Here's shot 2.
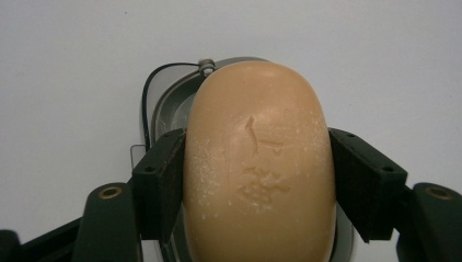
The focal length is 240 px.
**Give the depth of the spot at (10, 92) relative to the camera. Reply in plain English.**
It's 17.8 cm away.

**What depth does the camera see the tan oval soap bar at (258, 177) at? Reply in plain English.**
About 7.4 cm.

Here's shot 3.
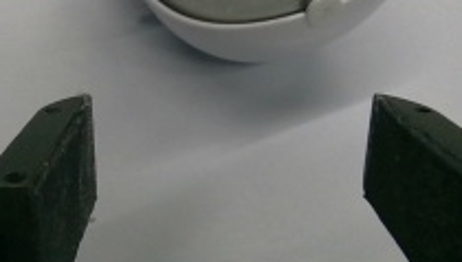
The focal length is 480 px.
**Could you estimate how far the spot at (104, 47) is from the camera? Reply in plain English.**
Roughly 16.6 cm.

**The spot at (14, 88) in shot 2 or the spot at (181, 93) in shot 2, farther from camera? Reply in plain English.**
The more distant is the spot at (14, 88) in shot 2.

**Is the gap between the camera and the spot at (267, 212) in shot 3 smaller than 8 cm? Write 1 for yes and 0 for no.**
0

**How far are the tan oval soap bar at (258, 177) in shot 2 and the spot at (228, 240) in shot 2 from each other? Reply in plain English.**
It's about 2.1 cm.

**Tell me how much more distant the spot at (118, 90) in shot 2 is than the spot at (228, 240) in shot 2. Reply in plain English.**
By about 11.2 cm.

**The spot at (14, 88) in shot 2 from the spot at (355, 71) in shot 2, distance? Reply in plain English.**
Approximately 27.4 cm.

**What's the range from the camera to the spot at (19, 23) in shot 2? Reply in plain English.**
Around 20.9 cm.

